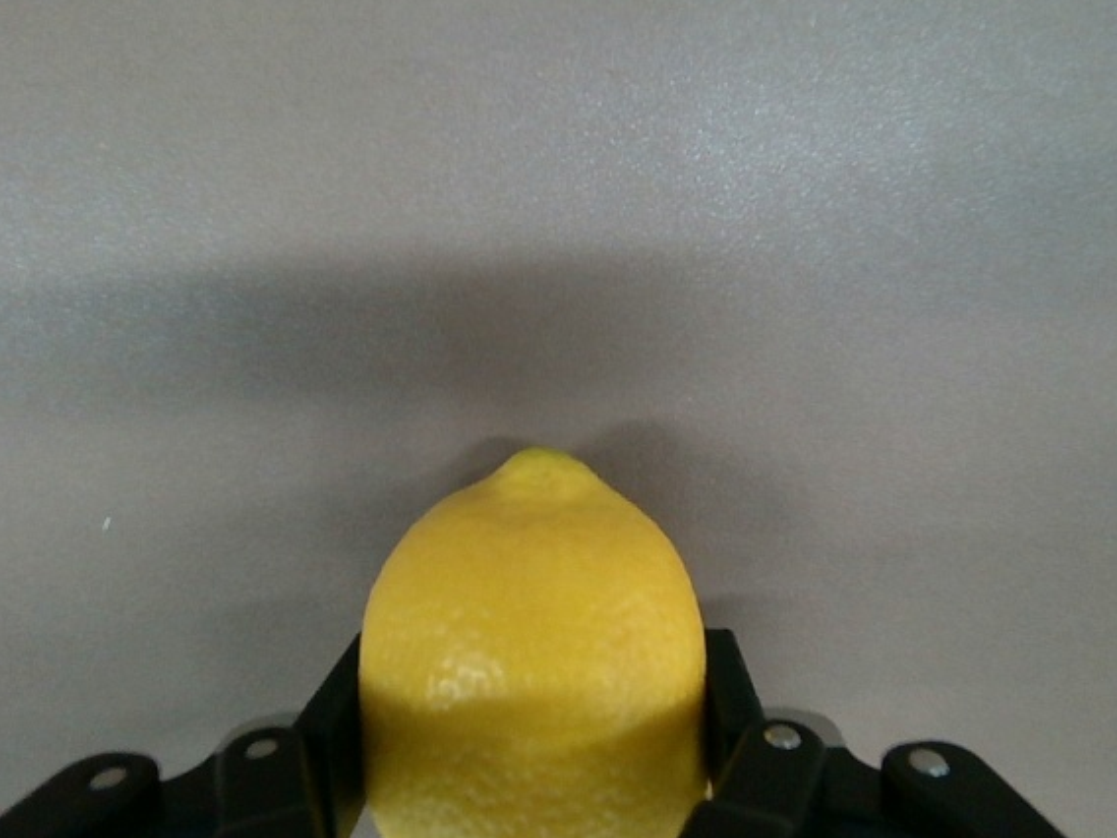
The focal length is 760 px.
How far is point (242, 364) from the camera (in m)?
0.16
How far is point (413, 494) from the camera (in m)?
0.17
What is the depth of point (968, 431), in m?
0.17
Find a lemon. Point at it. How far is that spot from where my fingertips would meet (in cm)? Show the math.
Where the fingertips would meet: pixel (544, 661), depth: about 16.4 cm
Lemon: pixel (531, 665), depth: about 11.6 cm
Forward = object depth - fingertip depth = 11.6 - 16.4 = -4.8 cm
Right of the fingertips: about 0.1 cm
Down from the fingertips: about -1.7 cm
Distance = sqrt(forward^2 + right^2 + down^2) = sqrt((-4.8)^2 + 0.1^2 + (-1.7)^2) = 5.1 cm
